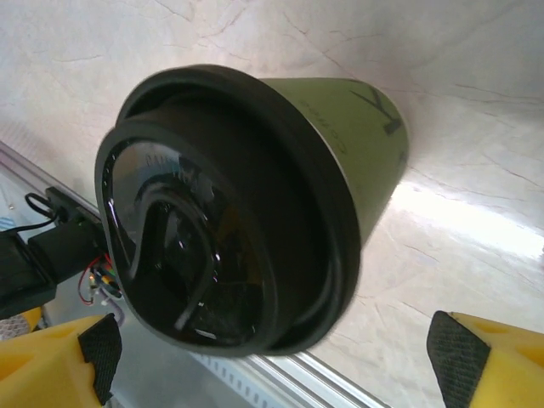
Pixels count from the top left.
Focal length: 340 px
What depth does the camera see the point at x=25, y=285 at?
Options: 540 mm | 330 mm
330 mm
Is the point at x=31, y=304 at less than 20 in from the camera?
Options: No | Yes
Yes
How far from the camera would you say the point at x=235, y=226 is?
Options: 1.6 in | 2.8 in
2.8 in
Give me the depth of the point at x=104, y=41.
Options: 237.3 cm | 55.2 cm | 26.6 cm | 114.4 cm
26.6 cm
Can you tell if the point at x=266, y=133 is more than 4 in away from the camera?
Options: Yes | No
No
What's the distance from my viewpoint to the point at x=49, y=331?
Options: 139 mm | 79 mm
79 mm
